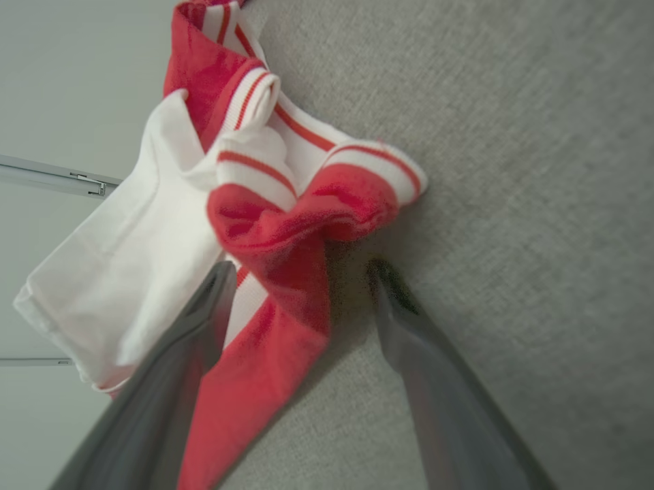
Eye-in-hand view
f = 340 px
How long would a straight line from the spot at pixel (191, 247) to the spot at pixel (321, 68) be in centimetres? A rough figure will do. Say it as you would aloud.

eight centimetres

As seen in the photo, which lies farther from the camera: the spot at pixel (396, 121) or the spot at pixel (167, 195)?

the spot at pixel (167, 195)

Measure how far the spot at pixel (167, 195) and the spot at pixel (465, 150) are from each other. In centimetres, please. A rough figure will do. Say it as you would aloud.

eleven centimetres

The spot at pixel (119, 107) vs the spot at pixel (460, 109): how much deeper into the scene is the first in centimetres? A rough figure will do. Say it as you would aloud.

fifty-three centimetres

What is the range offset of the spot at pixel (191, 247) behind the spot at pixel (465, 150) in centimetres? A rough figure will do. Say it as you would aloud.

six centimetres

